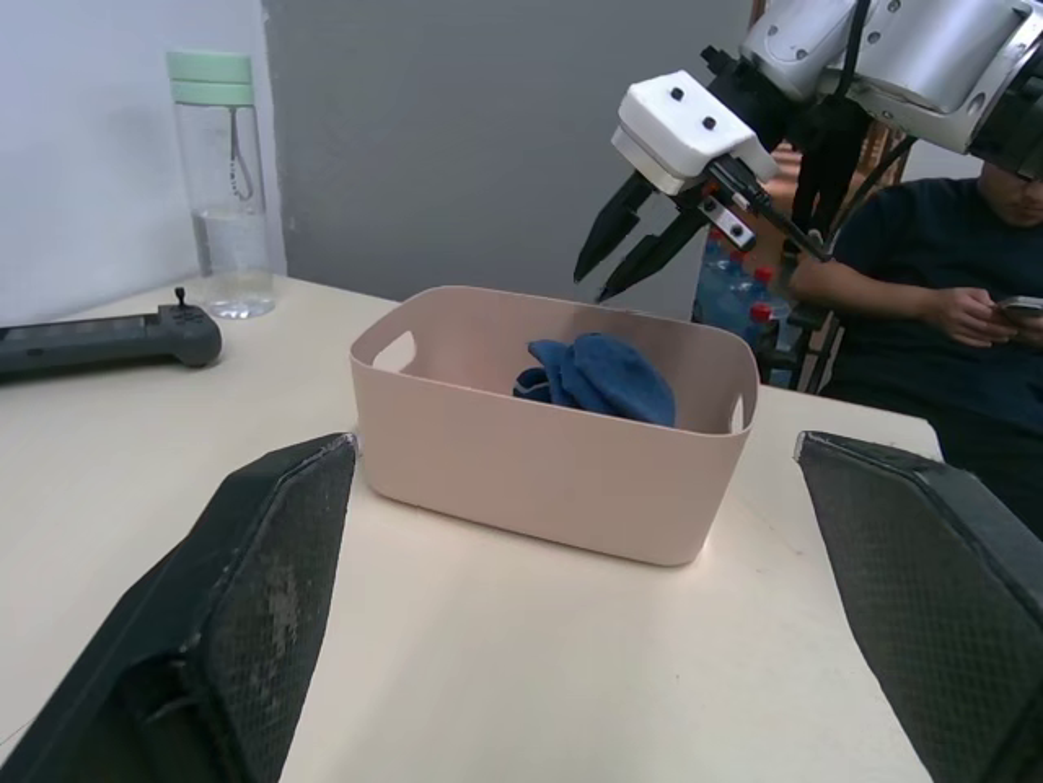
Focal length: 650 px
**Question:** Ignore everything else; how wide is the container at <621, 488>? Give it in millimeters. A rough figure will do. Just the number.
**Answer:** 211

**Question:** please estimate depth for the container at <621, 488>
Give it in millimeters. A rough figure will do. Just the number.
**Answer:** 339

